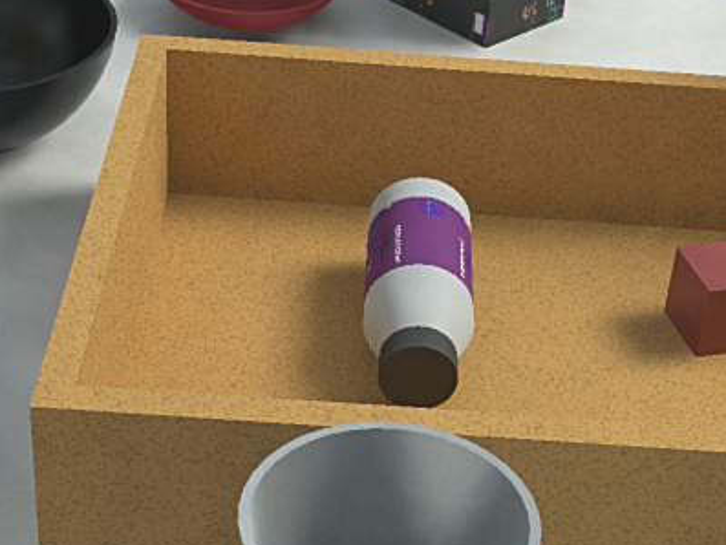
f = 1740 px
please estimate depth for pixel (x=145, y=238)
717 mm
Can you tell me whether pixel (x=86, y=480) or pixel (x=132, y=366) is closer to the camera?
pixel (x=86, y=480)
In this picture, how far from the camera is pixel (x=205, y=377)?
678 mm
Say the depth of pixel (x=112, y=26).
811 mm
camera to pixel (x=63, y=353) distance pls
567 mm
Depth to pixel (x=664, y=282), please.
754 mm
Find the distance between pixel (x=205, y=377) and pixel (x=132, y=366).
29 mm
